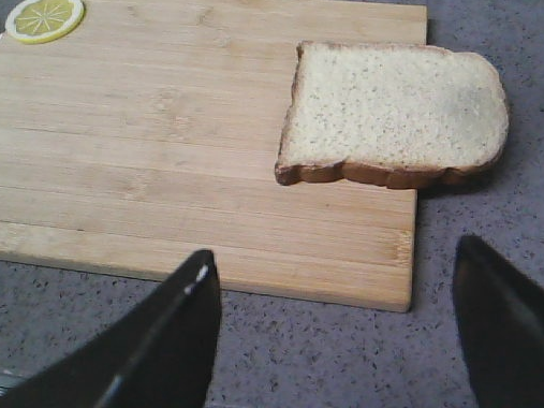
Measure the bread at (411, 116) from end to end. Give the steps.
True span ≈ 13.6 cm
Endpoints: (288, 112), (507, 120)
Span in pixels = √((507 - 288)² + (120 - 112)²) = 219 px
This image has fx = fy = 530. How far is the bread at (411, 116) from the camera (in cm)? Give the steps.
Depth = focal length · true span / span in pixels = 530 · 13.6 / 219 = 32.9 cm
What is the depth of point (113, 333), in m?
0.081
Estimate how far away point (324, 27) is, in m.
0.407
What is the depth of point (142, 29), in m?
0.414
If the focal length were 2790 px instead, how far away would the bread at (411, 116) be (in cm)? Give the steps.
Depth = focal length · true span / span in pixels = 2790 · 13.6 / 219 = 173.3 cm
